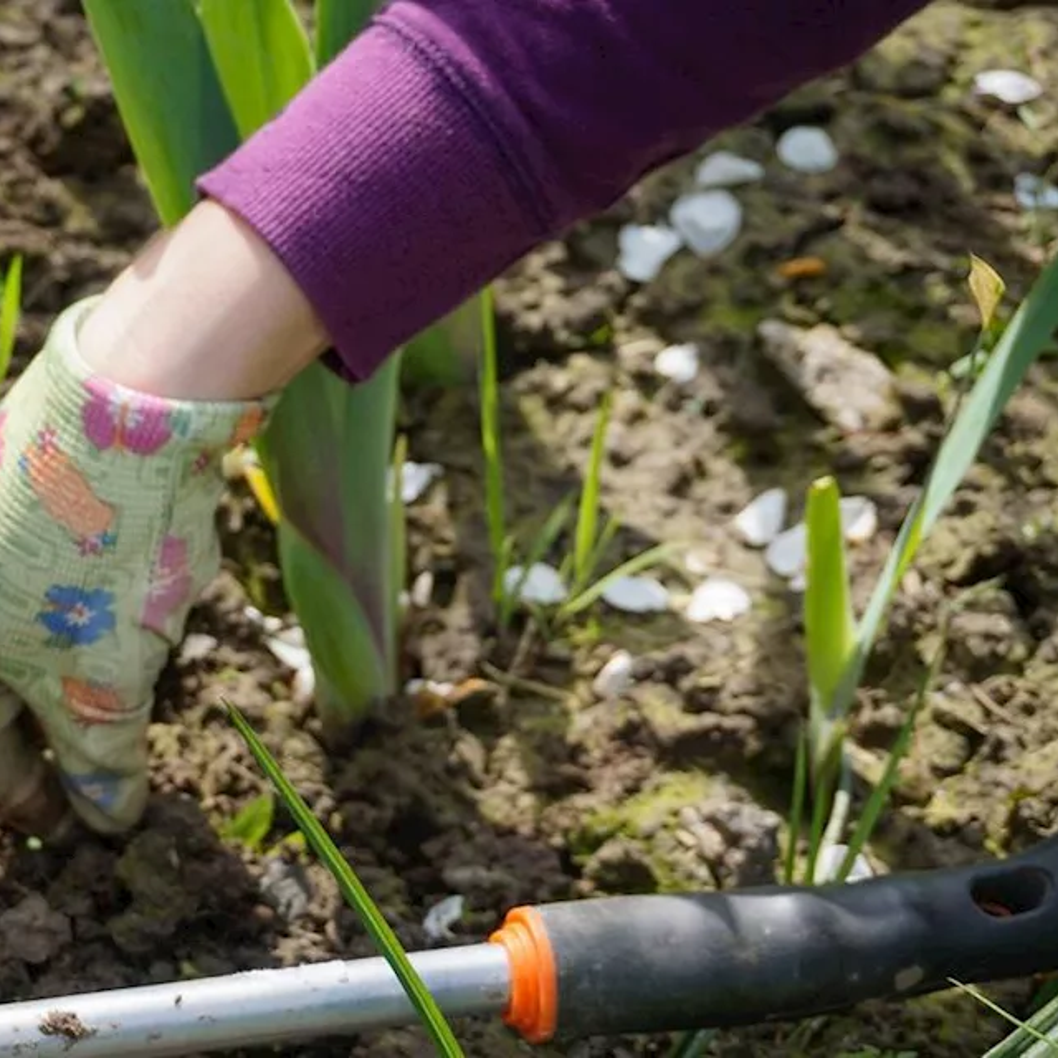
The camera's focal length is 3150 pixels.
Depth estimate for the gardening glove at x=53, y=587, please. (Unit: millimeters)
761mm
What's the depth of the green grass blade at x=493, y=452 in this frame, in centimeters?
83.1cm
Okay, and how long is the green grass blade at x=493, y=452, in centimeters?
9.0cm
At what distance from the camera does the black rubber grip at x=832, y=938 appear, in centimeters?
74.6cm
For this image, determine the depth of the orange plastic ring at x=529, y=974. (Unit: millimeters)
732mm
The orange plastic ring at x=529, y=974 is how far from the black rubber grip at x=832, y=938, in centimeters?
7.5cm
